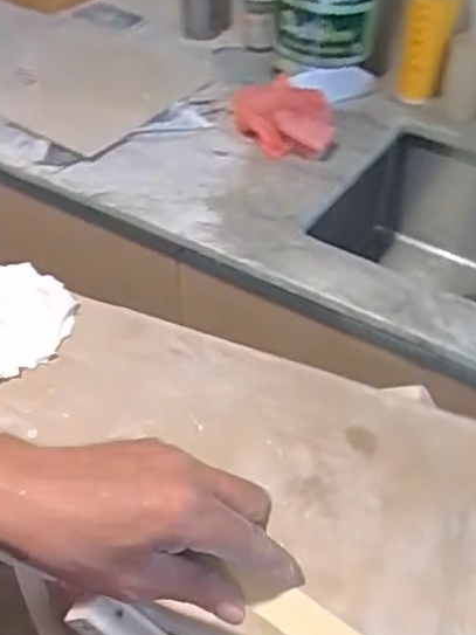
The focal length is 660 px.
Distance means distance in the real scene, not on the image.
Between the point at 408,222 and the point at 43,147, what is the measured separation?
0.659 m

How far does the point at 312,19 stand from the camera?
3.275 ft

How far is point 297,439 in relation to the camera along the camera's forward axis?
2.059 ft

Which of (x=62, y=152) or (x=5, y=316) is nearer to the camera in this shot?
(x=5, y=316)

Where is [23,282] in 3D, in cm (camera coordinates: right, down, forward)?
(-24.0, -3.3, 76.7)

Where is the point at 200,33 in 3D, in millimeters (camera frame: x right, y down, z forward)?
(-66, -489, 1322)

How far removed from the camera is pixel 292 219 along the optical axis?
919 mm

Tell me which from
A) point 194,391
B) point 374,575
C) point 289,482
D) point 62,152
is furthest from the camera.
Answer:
point 62,152

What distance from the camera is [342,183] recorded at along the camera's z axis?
3.071 ft

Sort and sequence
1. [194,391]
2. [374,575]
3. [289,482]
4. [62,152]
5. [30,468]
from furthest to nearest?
[62,152], [194,391], [289,482], [374,575], [30,468]

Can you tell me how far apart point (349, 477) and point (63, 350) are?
1.104ft

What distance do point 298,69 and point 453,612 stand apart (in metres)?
0.833

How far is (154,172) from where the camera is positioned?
3.220ft

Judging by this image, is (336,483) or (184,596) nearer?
(184,596)

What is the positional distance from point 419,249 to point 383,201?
11.1cm

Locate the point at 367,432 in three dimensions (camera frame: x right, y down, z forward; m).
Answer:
(0.127, 0.113, 0.630)

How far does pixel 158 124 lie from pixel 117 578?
0.831 meters

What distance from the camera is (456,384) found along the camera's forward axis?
771mm

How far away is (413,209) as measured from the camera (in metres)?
1.262

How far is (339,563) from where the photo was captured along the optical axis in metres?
0.528

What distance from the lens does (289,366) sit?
2.337ft

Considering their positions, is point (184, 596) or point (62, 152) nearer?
point (184, 596)

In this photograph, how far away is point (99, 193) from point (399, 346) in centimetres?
44.0
